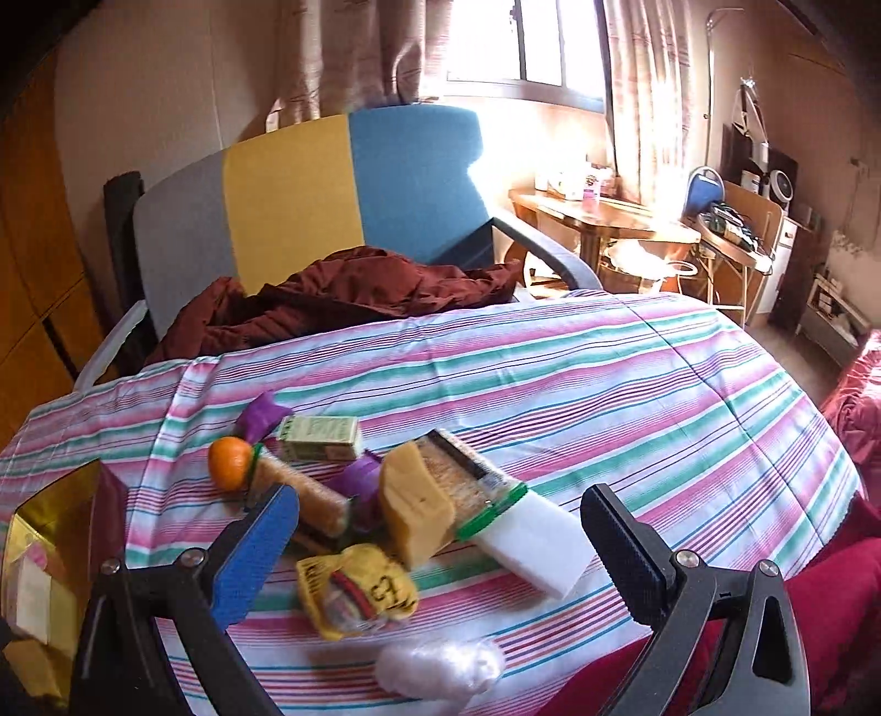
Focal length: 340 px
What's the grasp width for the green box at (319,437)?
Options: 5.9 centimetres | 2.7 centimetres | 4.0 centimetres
4.0 centimetres
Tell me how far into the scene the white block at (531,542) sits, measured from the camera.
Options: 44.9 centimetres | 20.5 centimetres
20.5 centimetres
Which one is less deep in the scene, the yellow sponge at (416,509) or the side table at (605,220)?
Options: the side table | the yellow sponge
the yellow sponge
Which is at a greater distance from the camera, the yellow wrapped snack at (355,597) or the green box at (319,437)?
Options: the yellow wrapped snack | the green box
the green box
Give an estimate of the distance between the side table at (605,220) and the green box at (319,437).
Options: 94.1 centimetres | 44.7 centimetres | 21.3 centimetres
94.1 centimetres
